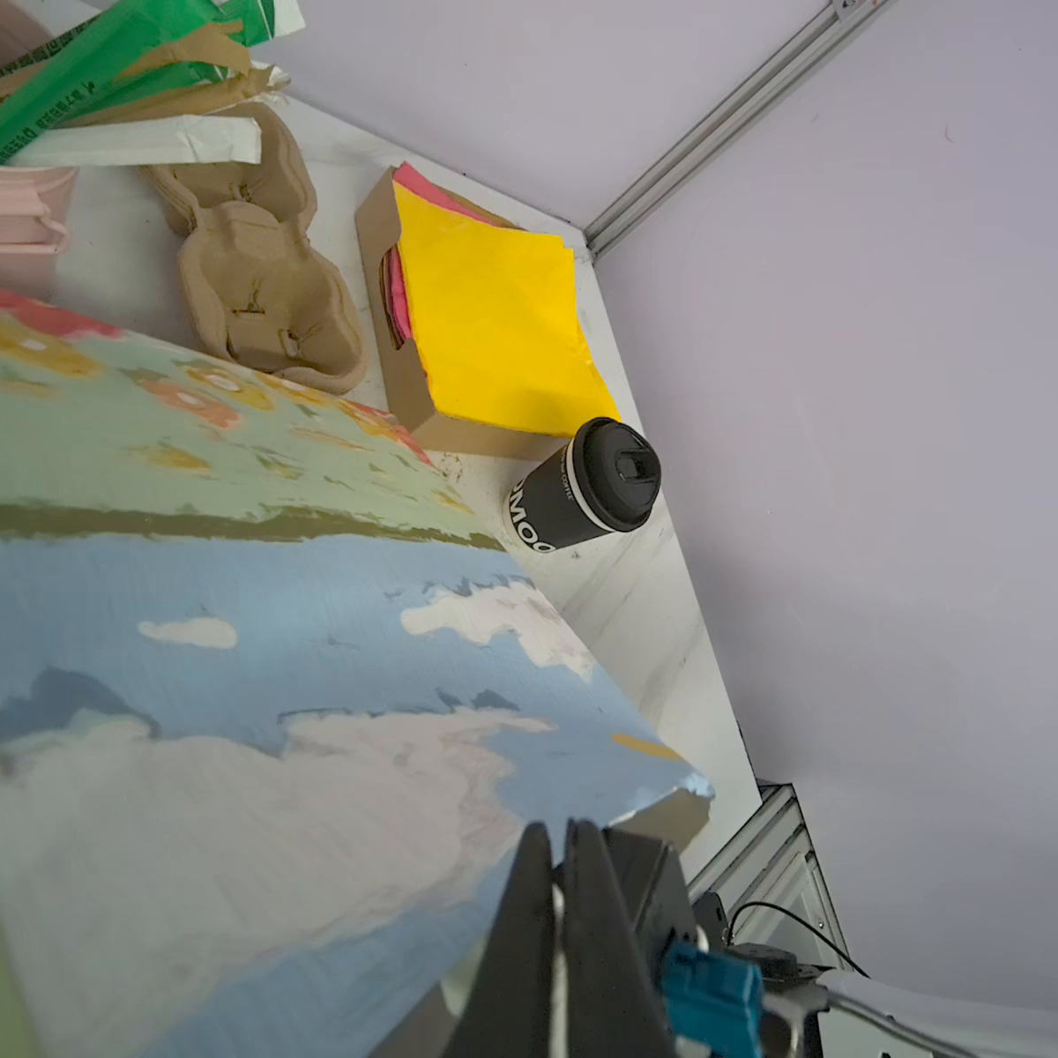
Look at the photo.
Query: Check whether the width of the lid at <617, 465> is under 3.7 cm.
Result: no
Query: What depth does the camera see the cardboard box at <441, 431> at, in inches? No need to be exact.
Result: 18 in
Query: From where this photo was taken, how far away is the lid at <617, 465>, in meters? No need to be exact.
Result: 0.46 m
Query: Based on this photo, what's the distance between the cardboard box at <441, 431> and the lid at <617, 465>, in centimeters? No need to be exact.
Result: 14 cm
